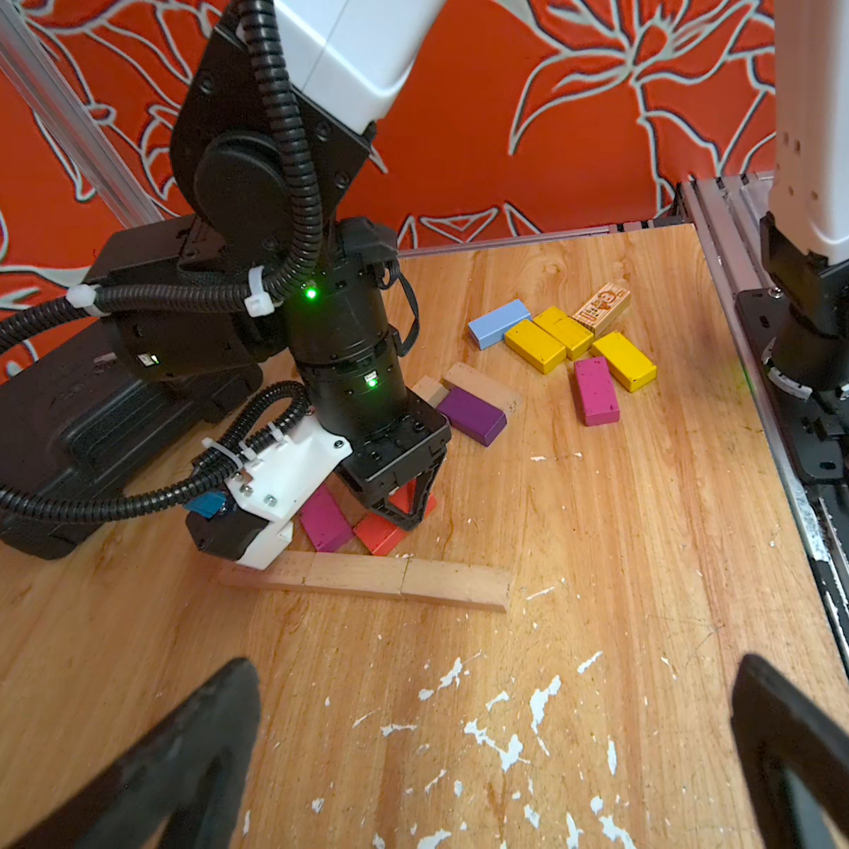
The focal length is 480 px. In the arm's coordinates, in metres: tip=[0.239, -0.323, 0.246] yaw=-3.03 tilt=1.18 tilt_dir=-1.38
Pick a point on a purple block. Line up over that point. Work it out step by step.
Purple block: at (472, 416)
Going straight down, the gripper lands at: (572, 785)
Offset right in the picture ≈ -0.059 m
Offset up in the picture ≈ 0.246 m
Picture right, in the arm's axes = (cos(yaw), sin(yaw)) = (cos(-3.03), sin(-3.03)) = (-0.994, -0.111)
Picture up, in the arm's axes = (-sin(yaw), cos(yaw)) = (0.111, -0.994)
Move = offset right * picture right + offset up * picture up = -0.059 * (-0.994, -0.111) + 0.246 * (0.111, -0.994) = (0.086, -0.238) m
Goal = tip + move = (0.239, -0.323) + (0.086, -0.238) = (0.325, -0.561) m
Length of the move = sqrt(0.086^2 + (-0.238)^2) = 0.253 m
Lined up before the move (within 0.02 m)? 0.253 >= 0.02, so no
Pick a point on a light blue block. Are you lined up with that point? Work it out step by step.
Light blue block: at (497, 322)
Going straight down, the gripper lands at: (572, 785)
Offset right in the picture ≈ -0.037 m
Offset up in the picture ≈ 0.356 m
Picture right, in the arm's axes = (cos(yaw), sin(yaw)) = (cos(-3.03), sin(-3.03)) = (-0.994, -0.111)
Picture up, in the arm's axes = (-sin(yaw), cos(yaw)) = (0.111, -0.994)
Move = offset right * picture right + offset up * picture up = -0.037 * (-0.994, -0.111) + 0.356 * (0.111, -0.994) = (0.076, -0.350) m
Goal = tip + move = (0.239, -0.323) + (0.076, -0.350) = (0.315, -0.673) m
Length of the move = sqrt(0.076^2 + (-0.350)^2) = 0.358 m
Lined up (within 0.02 m)? 0.358 >= 0.02, so no
